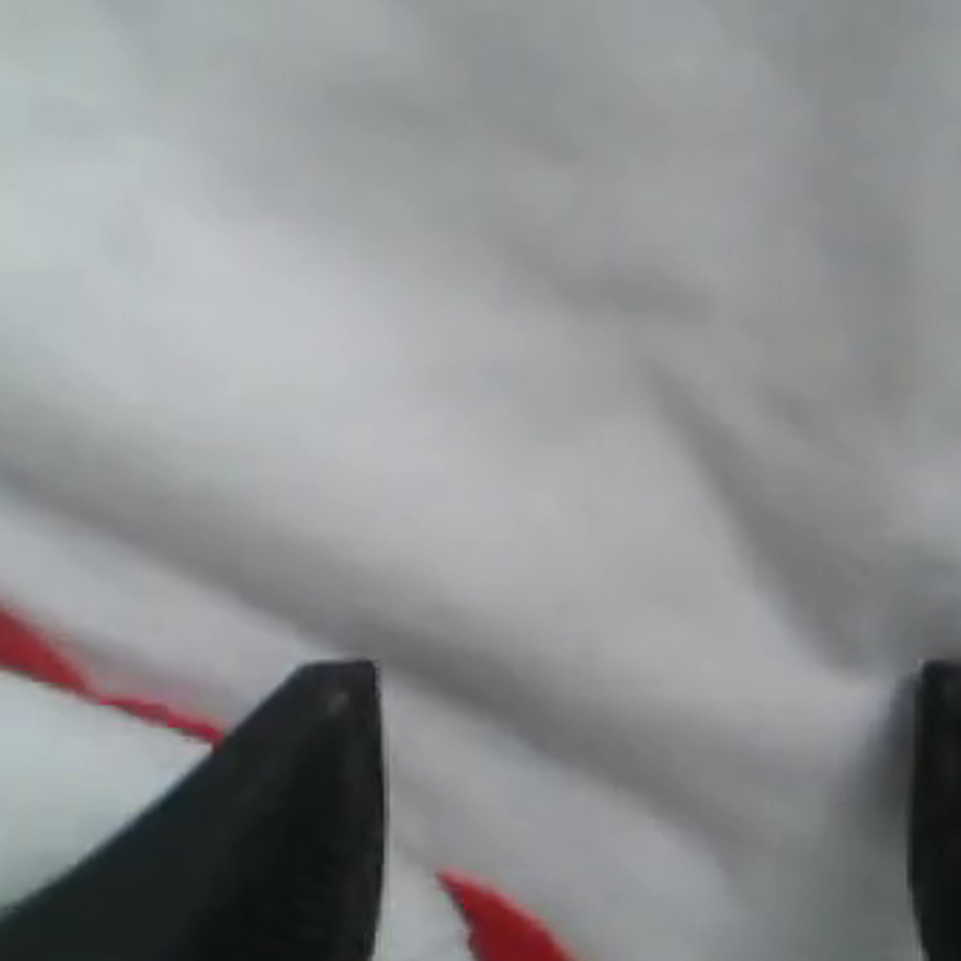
> What is the depth gap between the gripper fingertips and the white T-shirt at (675, 200), along the approach direction only? Answer in a sentence.
Looking down the gripper's axis, the fingertips are behind the white T-shirt at (675, 200) by 13 millimeters.
> the move, not forward, that aims the claw at the white T-shirt at (675, 200)? Answer in a sentence.
Before approaching the white T-shirt at (675, 200), the arm must first move 1 millimeter to the right and 46 millimeters up.
